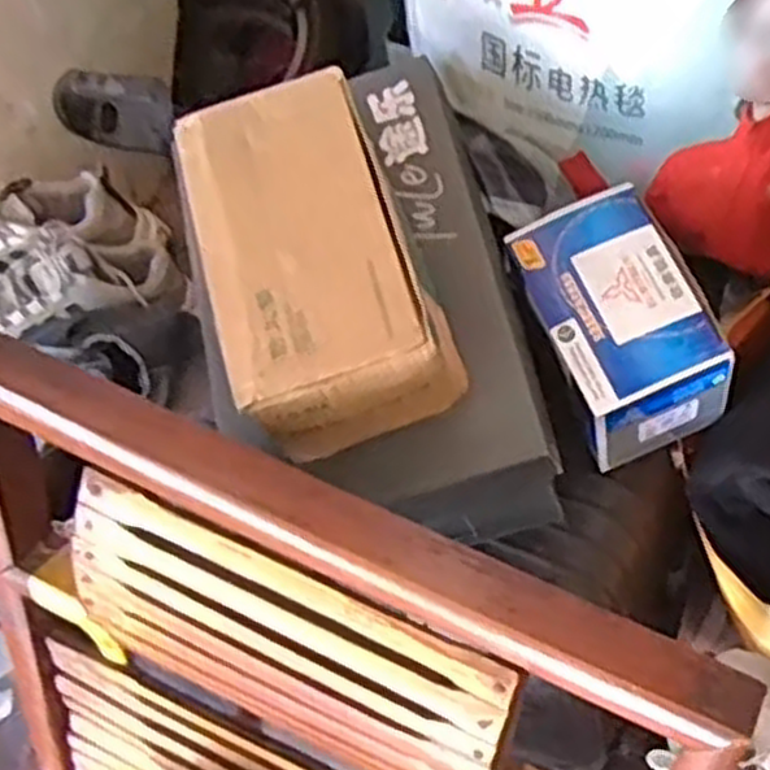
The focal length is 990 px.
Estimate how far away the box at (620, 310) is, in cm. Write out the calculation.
Endpoints: (579, 200), (680, 440)
Real size ≈ 16.4 cm
Apparent size = √((680 - 579)² + (440 - 200)²) = 260 px
Depth = focal length · real size / apparent size = 990 · 16.4 / 260 = 62.4 cm
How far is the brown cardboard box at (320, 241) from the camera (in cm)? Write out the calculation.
Endpoints: (237, 98), (368, 439)
Real size ≈ 20.6 cm
Apparent size = √((368 - 237)² + (439 - 98)²) = 365 px
Depth = focal length · real size / apparent size = 990 · 20.6 / 365 = 55.9 cm
